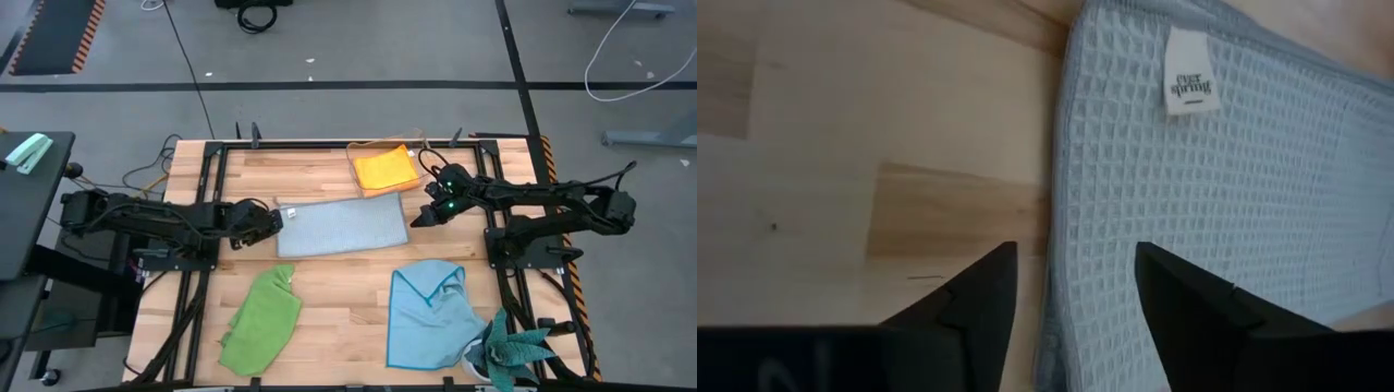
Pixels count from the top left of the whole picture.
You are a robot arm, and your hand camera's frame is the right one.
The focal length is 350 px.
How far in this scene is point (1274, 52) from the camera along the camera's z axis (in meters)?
0.177

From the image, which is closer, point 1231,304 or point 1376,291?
point 1231,304

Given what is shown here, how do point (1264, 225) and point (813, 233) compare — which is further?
point (1264, 225)

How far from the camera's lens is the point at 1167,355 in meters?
0.084

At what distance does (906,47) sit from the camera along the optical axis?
0.100 metres

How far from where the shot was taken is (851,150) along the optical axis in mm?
99

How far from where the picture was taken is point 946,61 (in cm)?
10.6

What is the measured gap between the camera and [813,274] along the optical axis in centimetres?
10.1

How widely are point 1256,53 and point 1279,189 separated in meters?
0.081

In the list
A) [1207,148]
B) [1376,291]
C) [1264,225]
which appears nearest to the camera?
[1207,148]

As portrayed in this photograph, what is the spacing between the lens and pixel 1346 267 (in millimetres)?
276

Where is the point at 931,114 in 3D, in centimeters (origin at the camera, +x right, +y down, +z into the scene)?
(-3.5, -2.6, 10.7)

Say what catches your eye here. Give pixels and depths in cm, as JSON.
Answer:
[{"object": "small white label", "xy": [1189, 72], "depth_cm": 14.8}]

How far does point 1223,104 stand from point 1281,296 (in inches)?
5.79

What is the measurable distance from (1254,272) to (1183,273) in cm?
15.9

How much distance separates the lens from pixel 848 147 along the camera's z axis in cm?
9.9

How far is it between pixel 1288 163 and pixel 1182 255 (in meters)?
0.094

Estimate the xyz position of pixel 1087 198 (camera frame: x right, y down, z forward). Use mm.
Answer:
(15, -1, 137)
